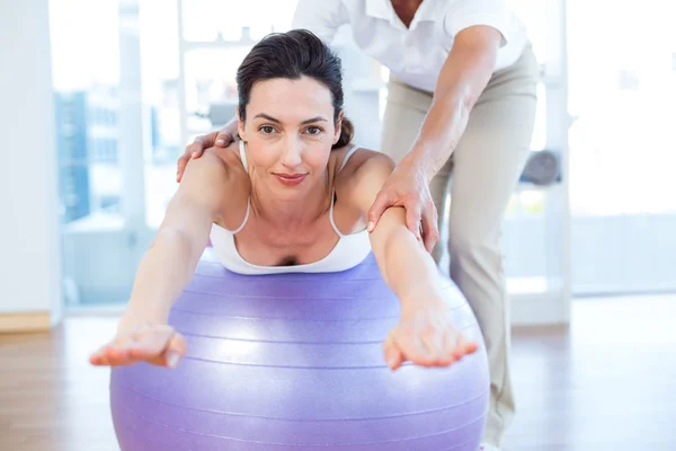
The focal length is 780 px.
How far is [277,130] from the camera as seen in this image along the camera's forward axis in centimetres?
148

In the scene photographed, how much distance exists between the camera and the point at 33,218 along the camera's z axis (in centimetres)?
371

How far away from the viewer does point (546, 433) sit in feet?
7.48

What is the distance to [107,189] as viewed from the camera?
4.36 meters

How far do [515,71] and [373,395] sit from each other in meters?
1.02

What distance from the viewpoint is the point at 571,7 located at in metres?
4.42

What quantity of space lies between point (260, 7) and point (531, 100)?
2.24 meters

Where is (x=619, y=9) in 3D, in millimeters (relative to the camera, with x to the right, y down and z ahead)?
(1552, -1191, 4297)

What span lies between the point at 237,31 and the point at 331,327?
106 inches

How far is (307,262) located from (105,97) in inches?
113

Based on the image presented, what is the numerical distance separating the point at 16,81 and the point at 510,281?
2592 mm

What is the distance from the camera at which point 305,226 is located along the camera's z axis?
5.56ft

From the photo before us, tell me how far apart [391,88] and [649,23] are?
2747mm

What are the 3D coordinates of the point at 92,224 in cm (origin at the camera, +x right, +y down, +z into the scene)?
(-138, 0, 438)

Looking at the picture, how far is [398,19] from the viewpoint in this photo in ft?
6.16

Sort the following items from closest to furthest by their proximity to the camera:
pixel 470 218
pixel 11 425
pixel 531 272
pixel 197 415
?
pixel 197 415
pixel 470 218
pixel 11 425
pixel 531 272

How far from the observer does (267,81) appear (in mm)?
1495

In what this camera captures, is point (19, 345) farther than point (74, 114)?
No

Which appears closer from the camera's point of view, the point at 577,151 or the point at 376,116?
the point at 376,116

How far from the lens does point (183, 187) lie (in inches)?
60.8

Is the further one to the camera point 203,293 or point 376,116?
point 376,116

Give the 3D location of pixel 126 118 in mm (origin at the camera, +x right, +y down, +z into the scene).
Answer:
(-1141, -575, 4203)

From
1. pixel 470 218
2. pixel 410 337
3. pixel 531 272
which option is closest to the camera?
pixel 410 337
